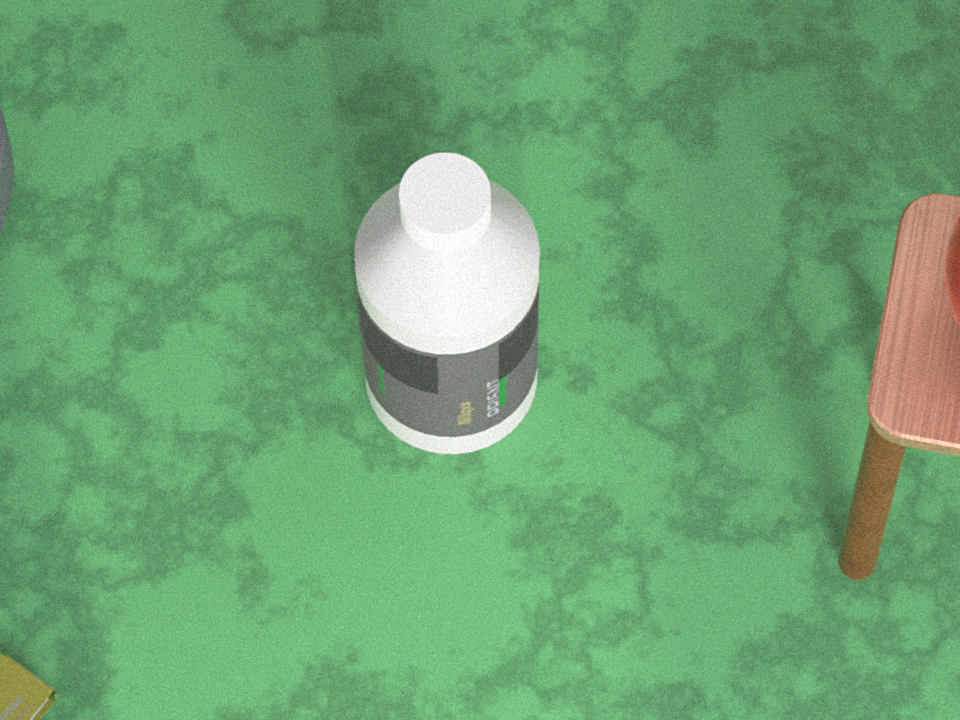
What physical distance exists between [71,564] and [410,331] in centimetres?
16.3

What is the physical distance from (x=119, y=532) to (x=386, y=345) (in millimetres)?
129

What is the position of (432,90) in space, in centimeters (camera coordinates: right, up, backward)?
(-1.8, 10.2, -134.3)

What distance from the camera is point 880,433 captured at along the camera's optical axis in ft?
3.750

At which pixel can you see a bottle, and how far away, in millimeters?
[448, 306], 1183 millimeters

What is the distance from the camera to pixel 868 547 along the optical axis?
1231 millimetres

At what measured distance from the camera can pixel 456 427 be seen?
1.258 metres

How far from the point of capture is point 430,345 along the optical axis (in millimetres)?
1198

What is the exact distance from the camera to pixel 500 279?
1186 mm

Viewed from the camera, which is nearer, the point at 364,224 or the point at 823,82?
the point at 364,224

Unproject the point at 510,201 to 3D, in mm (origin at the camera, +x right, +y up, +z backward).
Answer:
(10, 54, -1203)

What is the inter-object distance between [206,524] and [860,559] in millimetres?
232

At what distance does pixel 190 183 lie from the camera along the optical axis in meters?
1.327

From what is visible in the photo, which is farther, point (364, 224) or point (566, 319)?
point (566, 319)

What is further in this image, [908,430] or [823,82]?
[823,82]

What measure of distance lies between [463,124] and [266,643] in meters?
0.218

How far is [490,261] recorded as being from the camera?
3.874ft

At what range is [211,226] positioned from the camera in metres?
1.319
